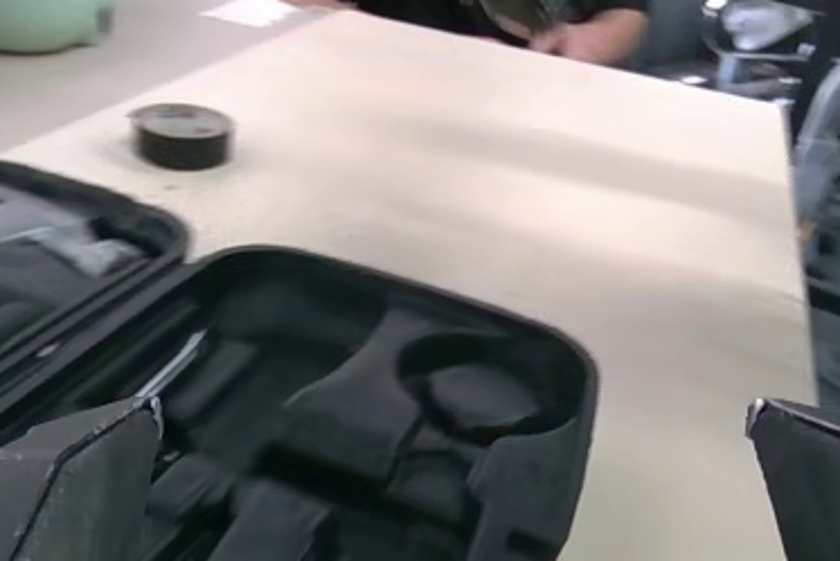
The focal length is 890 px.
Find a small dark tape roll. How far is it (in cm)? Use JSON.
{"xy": [174, 134], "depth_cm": 43.9}
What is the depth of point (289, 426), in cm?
23.8
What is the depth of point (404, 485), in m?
0.233
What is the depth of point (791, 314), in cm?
38.5
